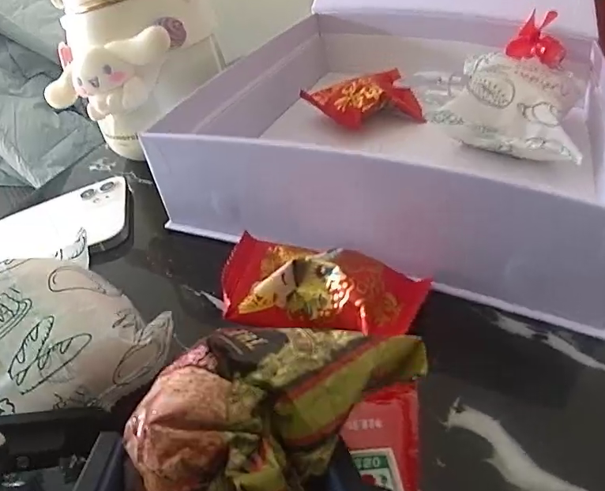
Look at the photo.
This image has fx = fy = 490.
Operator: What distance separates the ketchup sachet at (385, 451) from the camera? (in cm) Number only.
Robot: 14.1
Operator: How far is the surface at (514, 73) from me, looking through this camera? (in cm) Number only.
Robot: 25.1
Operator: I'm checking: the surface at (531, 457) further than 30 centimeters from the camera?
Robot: Nope.
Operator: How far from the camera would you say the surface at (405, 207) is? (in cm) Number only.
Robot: 18.3
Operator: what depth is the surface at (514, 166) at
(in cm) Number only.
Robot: 26.2
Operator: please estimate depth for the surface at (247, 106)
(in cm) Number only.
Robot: 30.3
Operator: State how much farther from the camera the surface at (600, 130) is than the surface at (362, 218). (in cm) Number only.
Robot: 4.8
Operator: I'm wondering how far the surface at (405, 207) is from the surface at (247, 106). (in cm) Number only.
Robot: 15.9
